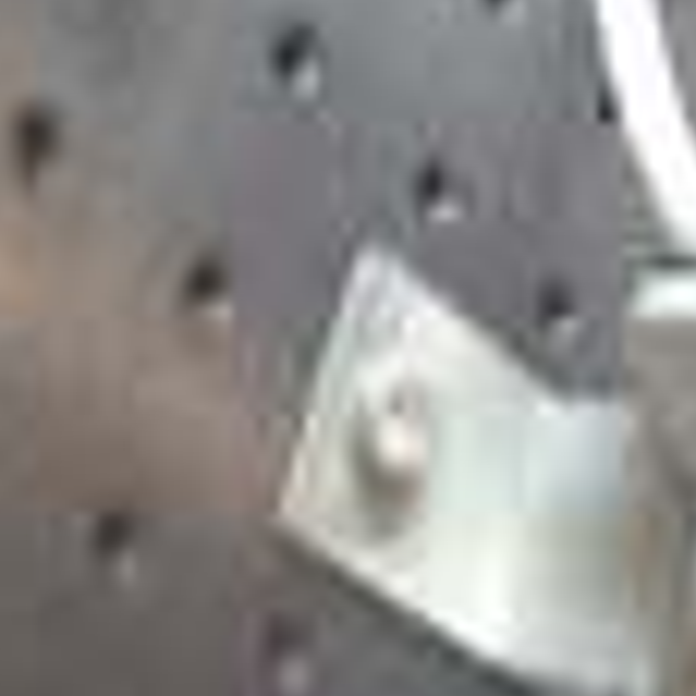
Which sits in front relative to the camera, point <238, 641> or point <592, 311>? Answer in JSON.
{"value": "point <238, 641>"}
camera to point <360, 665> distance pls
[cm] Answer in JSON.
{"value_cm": 15.9}
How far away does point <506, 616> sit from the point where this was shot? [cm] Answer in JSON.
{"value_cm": 16.7}
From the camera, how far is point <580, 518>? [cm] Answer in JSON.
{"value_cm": 16.3}
